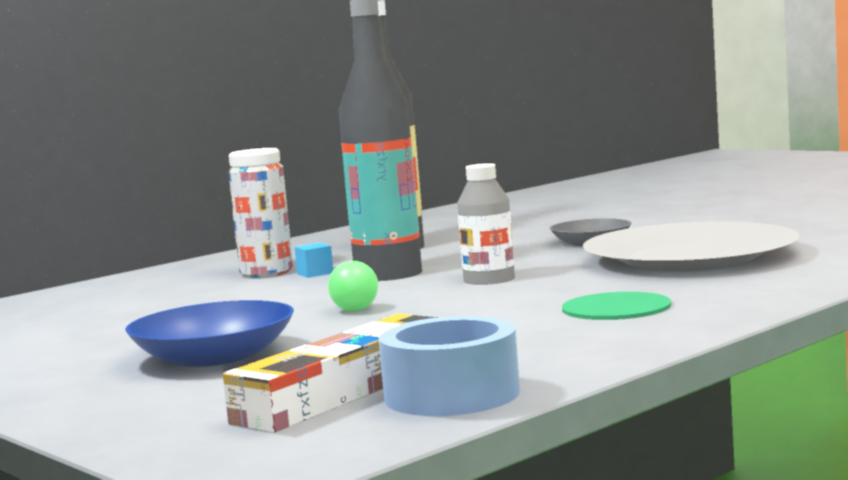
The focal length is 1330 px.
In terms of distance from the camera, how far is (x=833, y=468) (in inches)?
97.79

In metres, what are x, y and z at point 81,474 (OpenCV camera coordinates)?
(-0.228, 0.156, 0.882)

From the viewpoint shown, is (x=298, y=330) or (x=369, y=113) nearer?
(x=298, y=330)

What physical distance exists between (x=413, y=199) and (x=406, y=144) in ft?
0.200

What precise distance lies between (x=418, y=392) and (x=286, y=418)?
0.309ft

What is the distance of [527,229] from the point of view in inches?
66.83

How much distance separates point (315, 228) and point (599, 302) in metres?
0.677

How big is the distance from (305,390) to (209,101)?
82.6cm

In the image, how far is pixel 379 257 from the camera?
4.698ft

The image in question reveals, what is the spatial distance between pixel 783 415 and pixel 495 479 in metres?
0.977

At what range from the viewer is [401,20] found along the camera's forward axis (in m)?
1.900

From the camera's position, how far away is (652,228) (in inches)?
59.68

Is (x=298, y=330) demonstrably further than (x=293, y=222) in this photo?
No

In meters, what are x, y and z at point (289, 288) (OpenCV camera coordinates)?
(-0.146, 0.053, 1.439)

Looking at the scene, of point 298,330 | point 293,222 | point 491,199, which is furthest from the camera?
point 293,222

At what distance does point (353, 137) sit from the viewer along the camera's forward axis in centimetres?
141.8

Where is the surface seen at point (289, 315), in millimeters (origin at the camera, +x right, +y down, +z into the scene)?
(-115, 65, 1139)

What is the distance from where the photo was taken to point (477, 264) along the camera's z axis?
1368 mm

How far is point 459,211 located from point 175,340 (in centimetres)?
39.2

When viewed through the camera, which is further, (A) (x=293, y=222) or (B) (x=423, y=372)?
(A) (x=293, y=222)

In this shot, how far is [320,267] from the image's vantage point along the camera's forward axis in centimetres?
149.7

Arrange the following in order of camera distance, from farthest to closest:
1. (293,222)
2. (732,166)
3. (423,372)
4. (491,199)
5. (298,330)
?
(732,166), (293,222), (491,199), (298,330), (423,372)

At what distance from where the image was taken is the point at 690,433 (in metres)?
2.423
